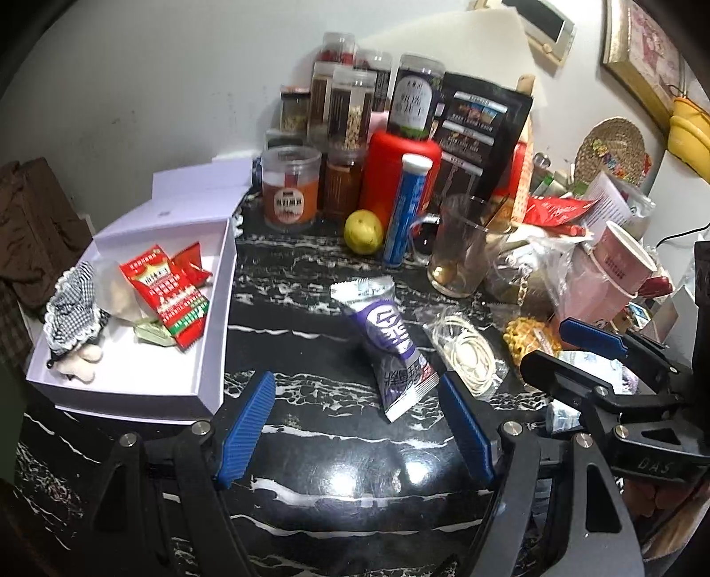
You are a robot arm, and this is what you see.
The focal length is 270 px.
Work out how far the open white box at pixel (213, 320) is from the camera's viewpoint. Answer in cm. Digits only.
21.0

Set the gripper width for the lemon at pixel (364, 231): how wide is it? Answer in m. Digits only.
0.052

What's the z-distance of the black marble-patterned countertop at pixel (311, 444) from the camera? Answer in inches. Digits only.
7.7

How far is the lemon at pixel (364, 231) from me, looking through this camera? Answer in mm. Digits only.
332

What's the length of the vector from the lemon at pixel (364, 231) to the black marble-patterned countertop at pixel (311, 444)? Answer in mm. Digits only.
248

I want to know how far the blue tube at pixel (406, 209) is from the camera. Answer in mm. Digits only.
296

